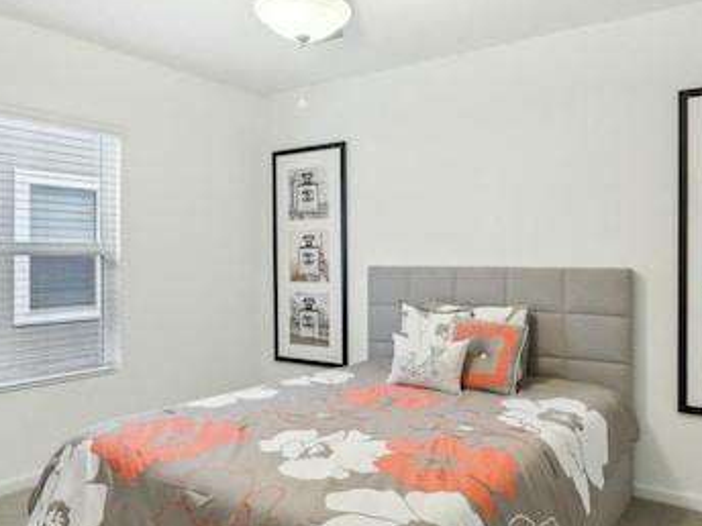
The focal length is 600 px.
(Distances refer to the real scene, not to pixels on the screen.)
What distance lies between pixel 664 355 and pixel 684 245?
570 millimetres

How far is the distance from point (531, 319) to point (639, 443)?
2.73 ft

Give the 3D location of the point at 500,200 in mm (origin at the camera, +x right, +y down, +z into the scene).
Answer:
(891, -370, 3568)

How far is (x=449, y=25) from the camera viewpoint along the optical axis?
3.24 metres

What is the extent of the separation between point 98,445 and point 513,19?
2.79 metres

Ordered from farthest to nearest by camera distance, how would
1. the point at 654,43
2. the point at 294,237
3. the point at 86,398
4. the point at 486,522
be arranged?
the point at 294,237, the point at 86,398, the point at 654,43, the point at 486,522

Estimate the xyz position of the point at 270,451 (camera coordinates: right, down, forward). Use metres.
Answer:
(-0.28, 0.65, 2.08)

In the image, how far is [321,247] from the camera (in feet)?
14.4

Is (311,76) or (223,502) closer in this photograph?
(223,502)

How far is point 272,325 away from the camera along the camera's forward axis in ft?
15.4

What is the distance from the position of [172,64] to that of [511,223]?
7.85 ft

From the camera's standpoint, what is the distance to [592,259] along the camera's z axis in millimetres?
3253

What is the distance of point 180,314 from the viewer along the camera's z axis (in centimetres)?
416

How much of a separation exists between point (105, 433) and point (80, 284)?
1.64 m

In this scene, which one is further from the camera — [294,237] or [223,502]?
[294,237]

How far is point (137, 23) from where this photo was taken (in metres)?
3.25

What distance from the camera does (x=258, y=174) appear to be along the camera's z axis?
468 centimetres

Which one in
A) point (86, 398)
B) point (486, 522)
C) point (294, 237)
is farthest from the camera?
point (294, 237)

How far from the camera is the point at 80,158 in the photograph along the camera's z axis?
360cm

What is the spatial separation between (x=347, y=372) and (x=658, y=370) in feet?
5.36

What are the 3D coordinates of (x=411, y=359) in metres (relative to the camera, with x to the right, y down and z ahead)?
(0.31, 0.50, 3.10)

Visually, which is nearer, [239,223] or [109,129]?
[109,129]

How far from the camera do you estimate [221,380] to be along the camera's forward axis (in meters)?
4.43
